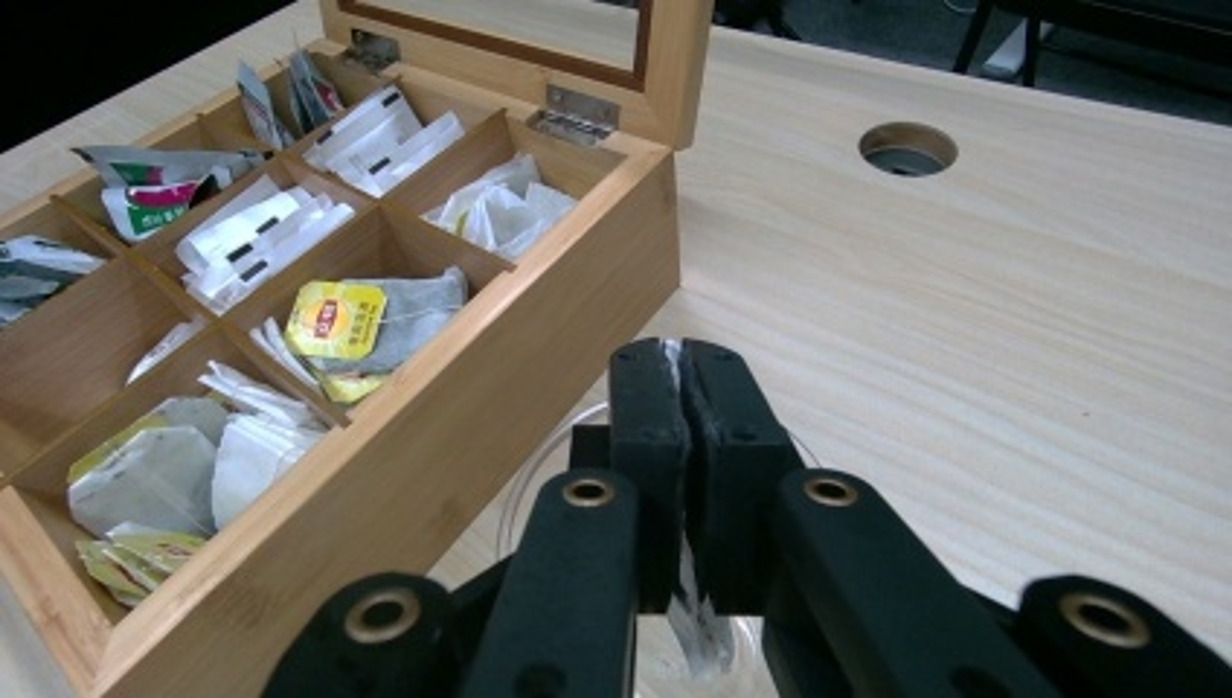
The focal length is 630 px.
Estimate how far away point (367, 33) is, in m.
0.32
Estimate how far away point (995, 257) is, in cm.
28.4
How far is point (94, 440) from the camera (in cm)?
18.7
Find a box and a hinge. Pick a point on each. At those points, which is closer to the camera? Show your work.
Box: at (364, 513), depth ≈ 18.2 cm
Hinge: at (579, 117), depth ≈ 25.8 cm
Depths: 18.2 < 25.8
Answer: box
